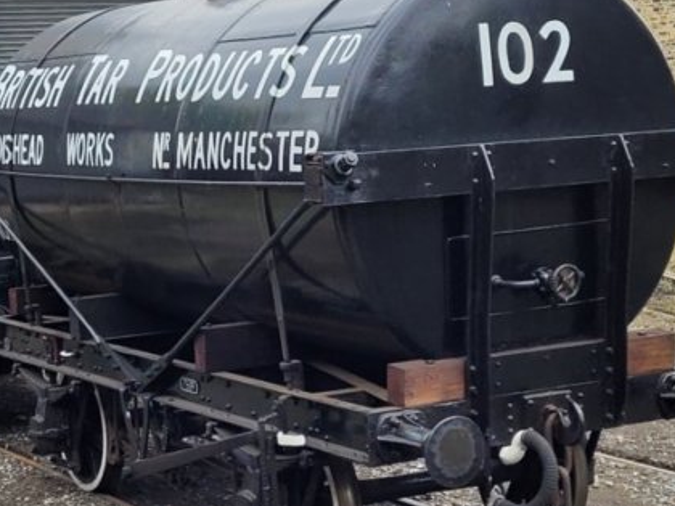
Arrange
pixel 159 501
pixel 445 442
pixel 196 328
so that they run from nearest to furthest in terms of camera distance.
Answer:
pixel 445 442 → pixel 196 328 → pixel 159 501

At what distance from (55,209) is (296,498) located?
289 centimetres

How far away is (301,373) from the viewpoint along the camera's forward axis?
798 centimetres

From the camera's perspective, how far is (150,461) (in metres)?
8.48

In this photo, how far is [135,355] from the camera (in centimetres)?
930

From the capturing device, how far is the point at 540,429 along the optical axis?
25.1 ft

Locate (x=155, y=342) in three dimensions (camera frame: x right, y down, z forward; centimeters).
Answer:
(-117, 58, 985)

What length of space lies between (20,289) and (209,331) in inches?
121

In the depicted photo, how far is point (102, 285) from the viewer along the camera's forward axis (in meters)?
10.0

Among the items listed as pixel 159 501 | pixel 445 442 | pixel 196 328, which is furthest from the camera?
pixel 159 501

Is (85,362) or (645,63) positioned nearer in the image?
(645,63)

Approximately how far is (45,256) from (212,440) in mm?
2700

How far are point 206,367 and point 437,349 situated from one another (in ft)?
4.90

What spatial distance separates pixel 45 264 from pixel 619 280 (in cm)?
441

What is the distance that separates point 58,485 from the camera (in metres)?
10.6

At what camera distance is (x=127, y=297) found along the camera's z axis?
386 inches

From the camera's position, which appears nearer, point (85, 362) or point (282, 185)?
point (282, 185)

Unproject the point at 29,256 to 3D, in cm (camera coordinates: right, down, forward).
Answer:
(-210, 2, 1038)

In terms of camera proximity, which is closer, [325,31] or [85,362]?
[325,31]

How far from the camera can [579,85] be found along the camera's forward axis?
7.80 metres

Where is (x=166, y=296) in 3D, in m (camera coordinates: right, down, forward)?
(-1.03, 0.26, 9.24)

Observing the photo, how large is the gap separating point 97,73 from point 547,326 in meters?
3.49

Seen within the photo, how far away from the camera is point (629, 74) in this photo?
7.96 meters
